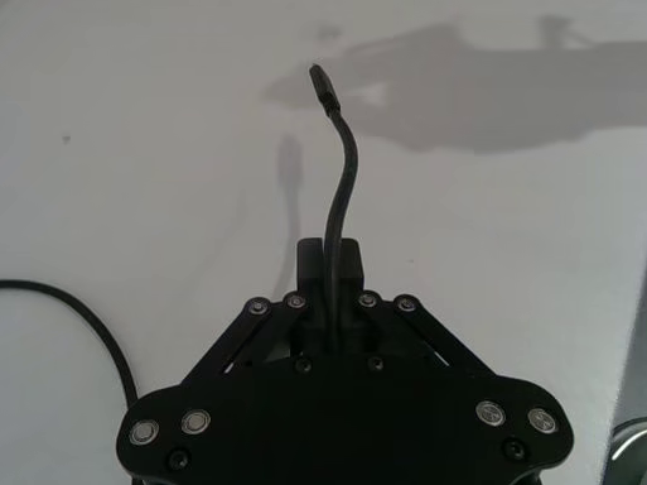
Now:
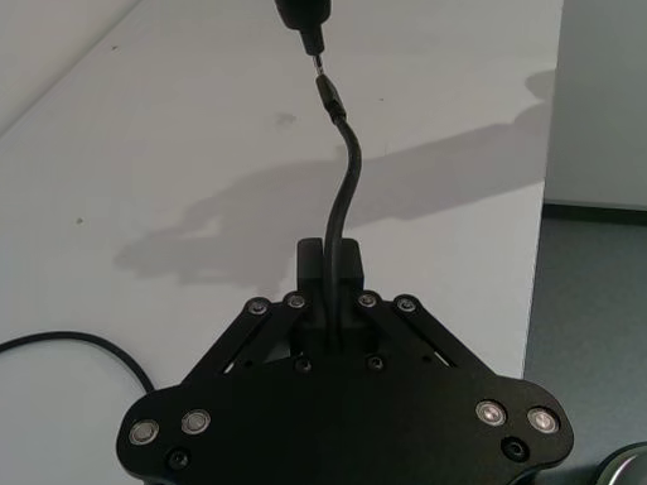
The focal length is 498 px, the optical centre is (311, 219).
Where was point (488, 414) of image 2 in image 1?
on the gripper
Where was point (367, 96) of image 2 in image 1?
out of view
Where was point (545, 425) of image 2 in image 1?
on the gripper
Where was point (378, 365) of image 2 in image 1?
on the gripper
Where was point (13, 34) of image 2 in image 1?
out of view
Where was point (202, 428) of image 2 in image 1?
on the gripper
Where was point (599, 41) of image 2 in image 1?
out of view
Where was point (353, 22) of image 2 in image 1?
out of view
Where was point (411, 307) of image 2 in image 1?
on the gripper
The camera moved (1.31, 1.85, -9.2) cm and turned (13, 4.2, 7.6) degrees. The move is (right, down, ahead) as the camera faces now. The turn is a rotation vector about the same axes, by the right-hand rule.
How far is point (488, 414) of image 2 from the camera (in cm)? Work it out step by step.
In image 1: it moves with the camera, so can't triangulate
Depth by eye ≈ 10.2 cm
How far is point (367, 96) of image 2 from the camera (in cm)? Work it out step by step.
In image 1: out of view, so can't triangulate
Depth by eye ≈ 42.3 cm
